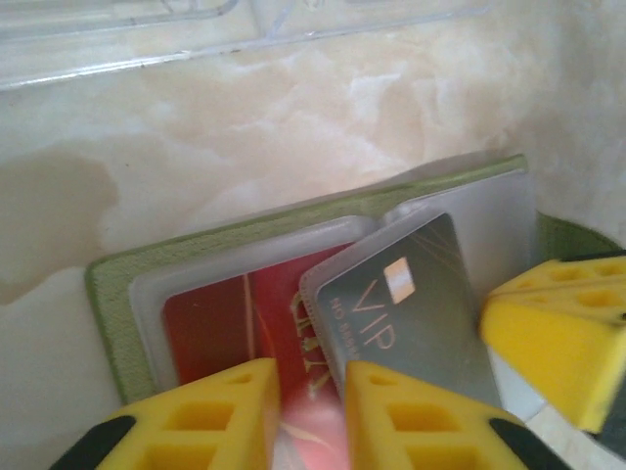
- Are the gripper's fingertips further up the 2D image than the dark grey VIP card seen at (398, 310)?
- no
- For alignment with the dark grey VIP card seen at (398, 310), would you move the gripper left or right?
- right
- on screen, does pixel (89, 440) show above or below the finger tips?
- below
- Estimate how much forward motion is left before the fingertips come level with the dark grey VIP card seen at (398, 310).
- around 14 mm
